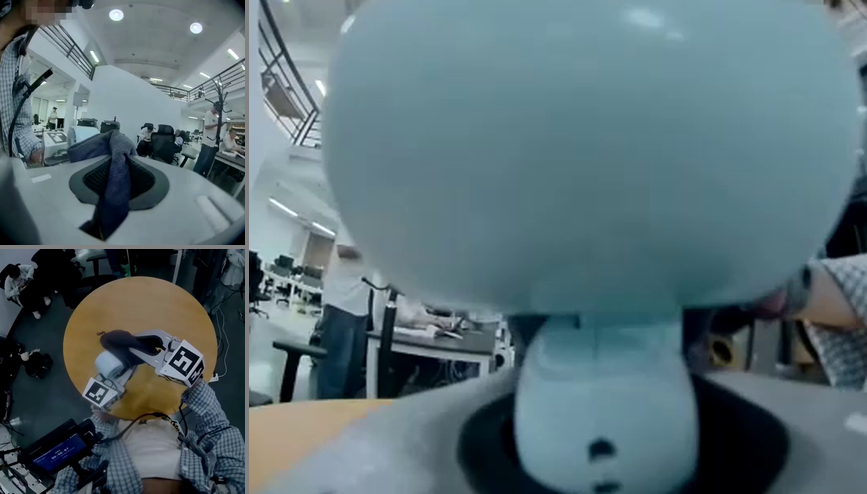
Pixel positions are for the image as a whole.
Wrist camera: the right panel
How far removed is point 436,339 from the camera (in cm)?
154.0

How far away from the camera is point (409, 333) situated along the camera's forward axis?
1.50 m

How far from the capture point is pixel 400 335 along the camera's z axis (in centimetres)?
140.3

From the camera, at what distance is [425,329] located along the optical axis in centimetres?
173.9

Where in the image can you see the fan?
[590,124]
